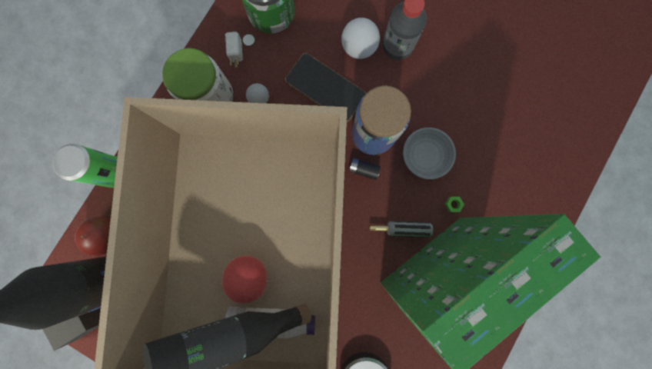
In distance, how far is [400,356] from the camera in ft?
2.019

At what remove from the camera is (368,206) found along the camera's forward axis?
642 mm

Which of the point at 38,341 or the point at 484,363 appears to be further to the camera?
the point at 38,341

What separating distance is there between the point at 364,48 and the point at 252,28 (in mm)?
219

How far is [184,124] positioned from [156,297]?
11.16 inches

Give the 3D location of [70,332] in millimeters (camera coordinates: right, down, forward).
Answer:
(-398, 231, 567)

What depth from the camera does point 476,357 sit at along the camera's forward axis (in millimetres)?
343

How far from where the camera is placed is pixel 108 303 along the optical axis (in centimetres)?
46.2

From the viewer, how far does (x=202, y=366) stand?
0.455 meters

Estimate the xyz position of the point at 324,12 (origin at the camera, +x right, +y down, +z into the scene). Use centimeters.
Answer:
(-0.4, -32.2, 68.1)

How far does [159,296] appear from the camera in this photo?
60.3 cm

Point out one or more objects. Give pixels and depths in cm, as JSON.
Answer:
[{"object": "bottle", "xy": [222, 340], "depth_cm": 47.4}, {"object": "plug", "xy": [234, 48], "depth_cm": 64.1}, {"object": "jar", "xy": [380, 119], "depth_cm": 51.7}, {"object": "nut", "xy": [458, 202], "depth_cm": 63.4}]

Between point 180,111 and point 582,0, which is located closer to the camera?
point 180,111

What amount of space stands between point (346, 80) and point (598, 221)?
48.16 inches

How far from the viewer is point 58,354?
129.7 cm

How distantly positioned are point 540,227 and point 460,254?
0.386 ft

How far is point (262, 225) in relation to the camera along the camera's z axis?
0.637 meters
